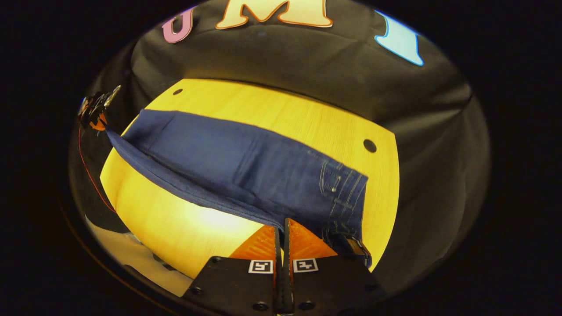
Q: Give me the depth of point (297, 196).
A: approximately 29.6 cm
Q: Locate a yellow wooden table and estimate the distance from the camera (centimetres).
A: (281, 118), 42.0 cm
Q: From the camera, how far is the jeans at (246, 171)?
A: approximately 31.6 cm
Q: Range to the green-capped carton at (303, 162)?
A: I'd need a view that shows the green-capped carton, and this one doesn't.
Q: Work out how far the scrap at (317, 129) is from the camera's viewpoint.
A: There isn't a scrap in this view.
Q: Point (385, 223) — depth?
A: approximately 27.9 cm
